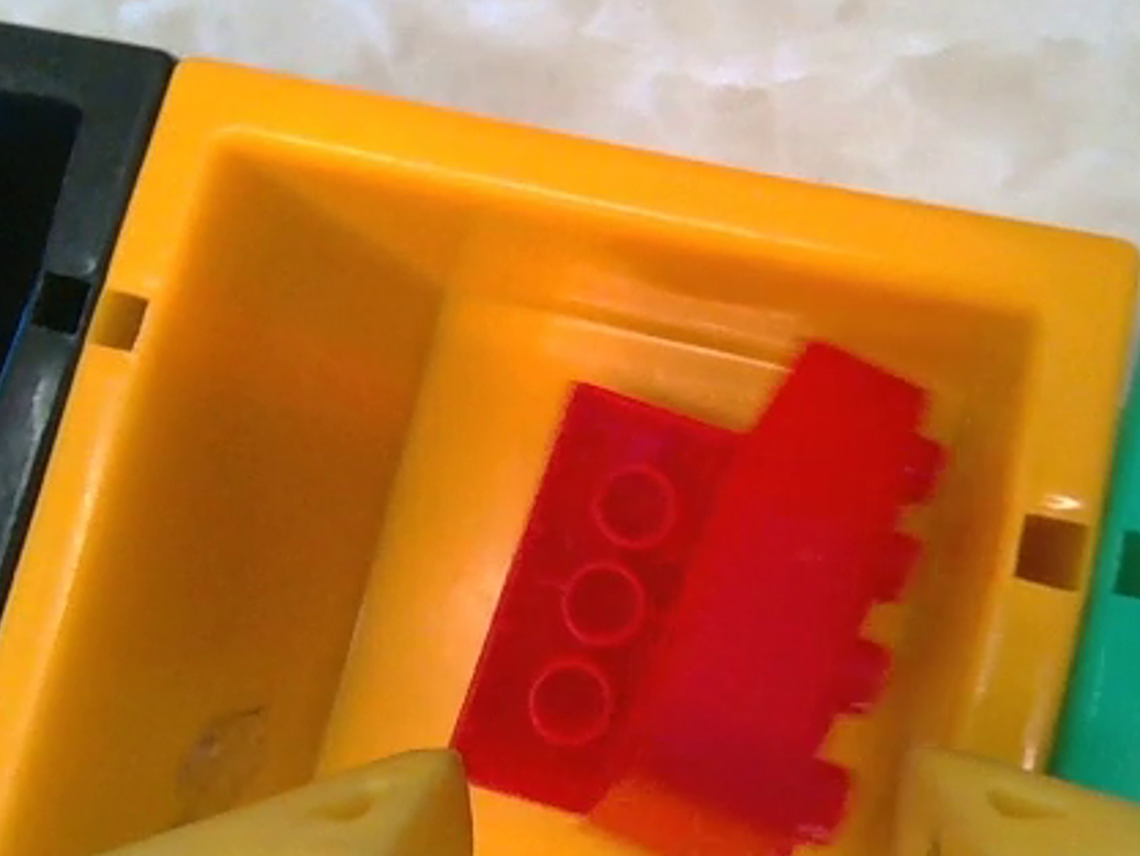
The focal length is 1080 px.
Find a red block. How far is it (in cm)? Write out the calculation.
Location: (635, 469)
Edge pixels: (514, 791), (658, 407)
Apparent span = √((658 − 514)² + (791 − 407)²) = 410 px
True span ≈ 5.4 cm
Depth = focal length × true span ÷ apparent span = 1080 × 5.4 ÷ 410 = 14.2 cm
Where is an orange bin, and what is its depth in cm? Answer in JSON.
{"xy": [362, 296], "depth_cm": 17.2}
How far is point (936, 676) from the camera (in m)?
0.13
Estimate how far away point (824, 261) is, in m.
0.12
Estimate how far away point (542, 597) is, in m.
0.14
